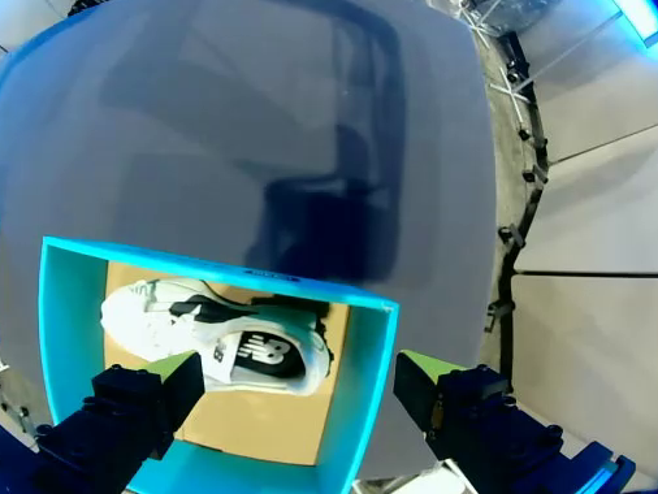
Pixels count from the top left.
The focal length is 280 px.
Which is the far one, point (520, 263) or point (389, 411)?
point (520, 263)

Where along the depth axis is point (462, 355), counting from the camera?
38.3 centimeters

Distance of point (129, 345) from camera < 40 centimeters? (Y/N)
Y

does point (367, 160) exceed 70 centimeters in distance from the camera
(Y/N)
N

camera distance: point (375, 381) less than point (407, 346)? (Y/N)
Y

Q: distance between point (129, 345) and point (367, 160)?
39.5 centimeters

